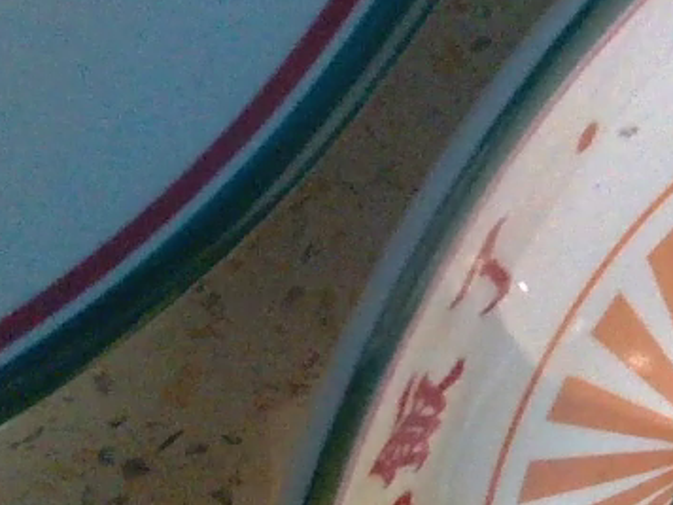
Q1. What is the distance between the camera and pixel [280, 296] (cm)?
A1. 8.4 centimetres

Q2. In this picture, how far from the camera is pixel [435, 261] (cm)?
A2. 7.8 centimetres

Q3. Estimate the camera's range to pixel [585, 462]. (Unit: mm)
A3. 102 millimetres

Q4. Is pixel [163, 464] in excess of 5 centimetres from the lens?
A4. Yes

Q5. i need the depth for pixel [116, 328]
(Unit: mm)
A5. 58 millimetres

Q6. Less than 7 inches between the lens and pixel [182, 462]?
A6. Yes

